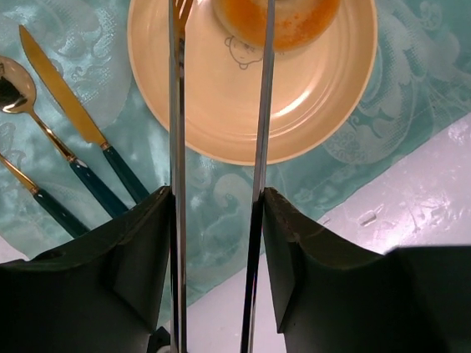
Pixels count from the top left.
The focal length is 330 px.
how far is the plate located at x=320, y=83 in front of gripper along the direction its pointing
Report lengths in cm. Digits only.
15
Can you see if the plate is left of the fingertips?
No
